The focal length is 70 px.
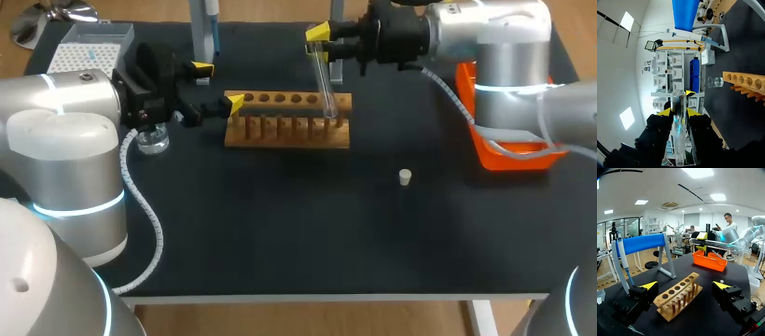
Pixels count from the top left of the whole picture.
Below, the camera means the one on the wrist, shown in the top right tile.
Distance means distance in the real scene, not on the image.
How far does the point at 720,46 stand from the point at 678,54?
2.00 m

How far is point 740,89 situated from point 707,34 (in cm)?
257.2

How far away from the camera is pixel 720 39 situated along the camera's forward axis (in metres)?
0.34

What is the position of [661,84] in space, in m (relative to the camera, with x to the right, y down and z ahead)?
(-0.517, 0.005, 1.962)

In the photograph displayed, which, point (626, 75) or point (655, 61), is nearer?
point (626, 75)

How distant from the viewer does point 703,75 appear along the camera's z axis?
206.7cm

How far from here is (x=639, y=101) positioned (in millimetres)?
2498

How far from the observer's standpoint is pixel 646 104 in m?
2.52

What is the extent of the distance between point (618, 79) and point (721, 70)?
2.17 m

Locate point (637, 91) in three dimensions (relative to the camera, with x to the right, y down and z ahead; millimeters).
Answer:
(-1623, 293, 2434)

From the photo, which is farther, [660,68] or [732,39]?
[660,68]

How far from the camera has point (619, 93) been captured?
4.839 feet

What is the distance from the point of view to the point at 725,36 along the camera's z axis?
0.27 meters

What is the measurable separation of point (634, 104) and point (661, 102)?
1.13 meters

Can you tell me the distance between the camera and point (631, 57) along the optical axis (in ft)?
6.32

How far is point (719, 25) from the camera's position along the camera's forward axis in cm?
26.0
